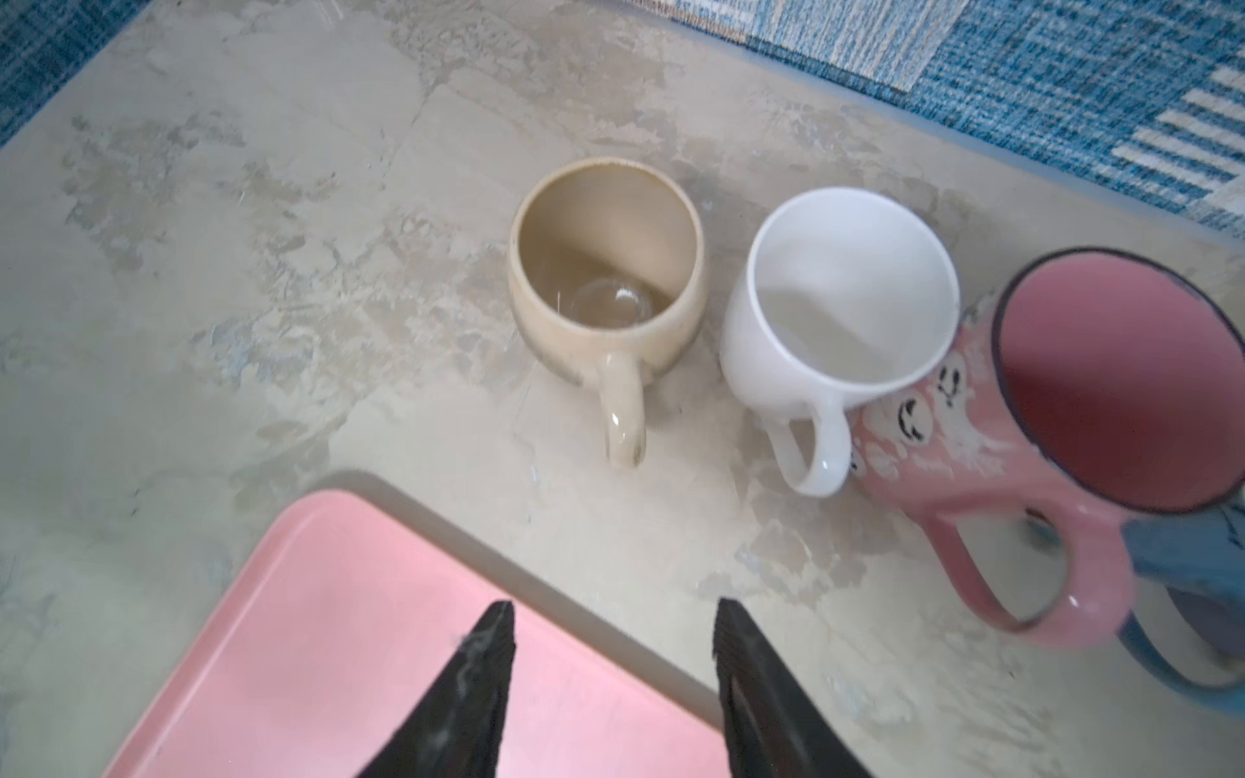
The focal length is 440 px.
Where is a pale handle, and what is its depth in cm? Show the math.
Pixel: (620, 365)
Edge pixels: (619, 352), (626, 468)
Apparent size = √((626 − 619)² + (468 − 352)²) = 116 px
Real size ≈ 4.7 cm
Distance from the camera = focal length × real size / apparent size = 440 × 4.7 / 116 = 17.8 cm
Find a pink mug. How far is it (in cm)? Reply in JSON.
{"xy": [1074, 414], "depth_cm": 19.3}
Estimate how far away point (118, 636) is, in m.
0.232
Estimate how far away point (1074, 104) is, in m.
0.299
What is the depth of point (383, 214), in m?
0.299
